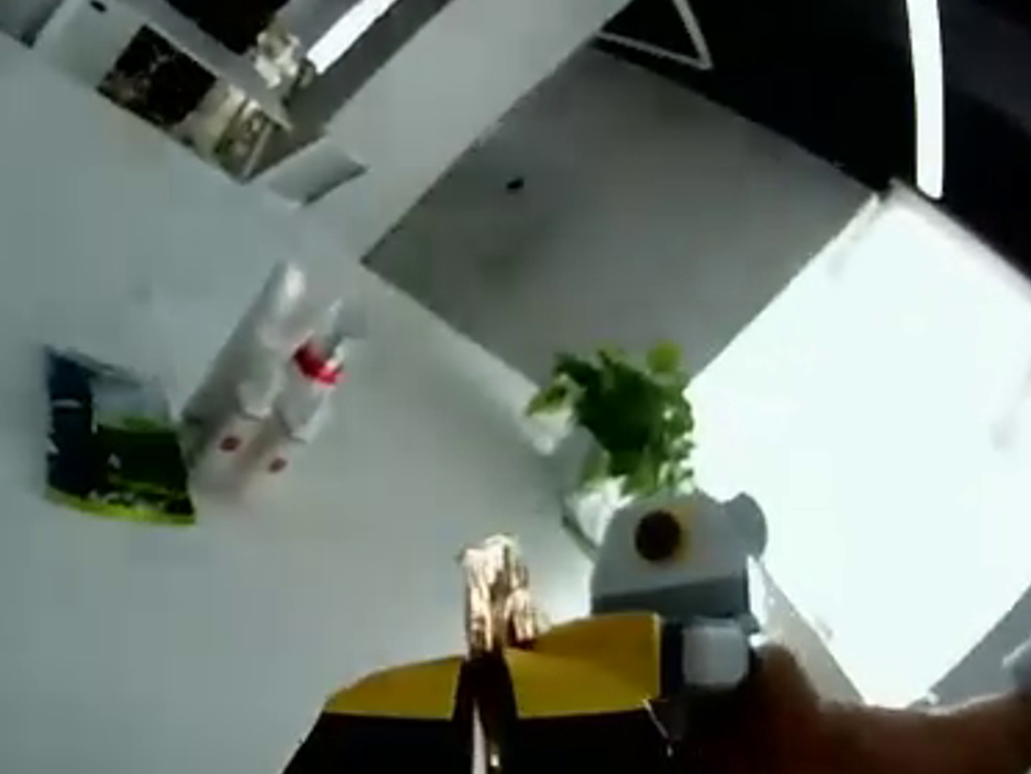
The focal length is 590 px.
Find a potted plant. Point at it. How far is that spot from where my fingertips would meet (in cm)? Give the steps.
Where the fingertips would meet: at (478, 615), depth ≈ 12.4 cm
Potted plant: at (630, 445), depth ≈ 116.6 cm
Ahead = object depth - fingertip depth = 116.6 - 12.4 = 104.2 cm
Right of the fingertips ≈ 28.7 cm
Down from the fingertips ≈ 6.4 cm
Straight-line distance = sqrt(ahead^2 + right^2 + down^2) = sqrt(104.2^2 + 28.7^2 + 6.4^2) = 108.3 cm
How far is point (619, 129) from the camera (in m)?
3.377
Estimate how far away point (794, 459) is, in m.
2.358
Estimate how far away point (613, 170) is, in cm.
329.8
